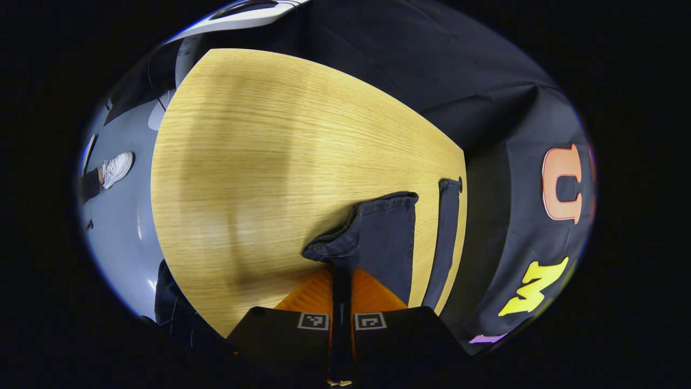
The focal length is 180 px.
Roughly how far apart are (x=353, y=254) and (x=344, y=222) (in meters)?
0.036

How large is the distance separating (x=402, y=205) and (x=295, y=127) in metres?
0.158

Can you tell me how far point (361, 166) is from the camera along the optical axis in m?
0.168

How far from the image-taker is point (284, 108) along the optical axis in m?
0.113

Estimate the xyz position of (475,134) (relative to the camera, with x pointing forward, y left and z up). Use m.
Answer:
(0.514, -0.536, 0.294)

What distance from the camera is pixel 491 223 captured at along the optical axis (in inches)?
18.45

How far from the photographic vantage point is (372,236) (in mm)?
174

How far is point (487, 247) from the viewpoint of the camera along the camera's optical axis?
1.563ft

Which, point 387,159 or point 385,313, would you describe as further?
point 387,159

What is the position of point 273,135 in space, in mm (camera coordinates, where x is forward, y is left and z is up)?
(110, 51, 51)

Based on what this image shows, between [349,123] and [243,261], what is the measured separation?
163mm

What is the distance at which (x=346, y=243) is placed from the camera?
14.4 cm

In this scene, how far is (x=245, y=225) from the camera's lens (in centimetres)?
10.0

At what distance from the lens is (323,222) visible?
141 mm

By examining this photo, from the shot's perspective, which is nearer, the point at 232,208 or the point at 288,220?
the point at 232,208

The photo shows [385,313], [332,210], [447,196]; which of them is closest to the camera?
[385,313]

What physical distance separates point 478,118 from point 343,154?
704 millimetres

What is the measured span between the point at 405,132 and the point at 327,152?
0.502ft

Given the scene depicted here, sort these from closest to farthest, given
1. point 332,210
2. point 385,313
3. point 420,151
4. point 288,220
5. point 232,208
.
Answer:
point 385,313, point 232,208, point 288,220, point 332,210, point 420,151

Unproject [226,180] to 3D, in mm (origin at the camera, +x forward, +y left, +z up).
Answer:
(91, 75, 13)

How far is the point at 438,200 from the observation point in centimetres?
31.7

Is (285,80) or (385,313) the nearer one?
(385,313)

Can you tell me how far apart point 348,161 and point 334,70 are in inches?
4.89
